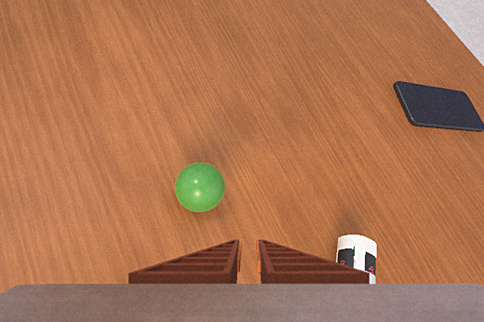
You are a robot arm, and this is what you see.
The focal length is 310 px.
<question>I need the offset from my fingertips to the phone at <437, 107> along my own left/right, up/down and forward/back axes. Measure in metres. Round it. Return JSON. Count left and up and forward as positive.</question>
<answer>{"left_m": -0.28, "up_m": 0.12, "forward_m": 0.28}</answer>
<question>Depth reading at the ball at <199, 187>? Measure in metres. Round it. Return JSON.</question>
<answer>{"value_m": 0.23}</answer>
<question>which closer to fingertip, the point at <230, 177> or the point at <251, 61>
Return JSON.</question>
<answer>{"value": "point at <230, 177>"}</answer>
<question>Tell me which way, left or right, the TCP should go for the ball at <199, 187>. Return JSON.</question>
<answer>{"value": "left"}</answer>
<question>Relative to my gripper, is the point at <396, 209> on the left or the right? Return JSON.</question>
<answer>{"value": "right"}</answer>
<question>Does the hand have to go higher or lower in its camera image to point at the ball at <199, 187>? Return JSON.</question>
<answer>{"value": "up"}</answer>
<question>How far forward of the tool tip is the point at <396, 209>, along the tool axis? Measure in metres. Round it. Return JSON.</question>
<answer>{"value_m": 0.17}</answer>
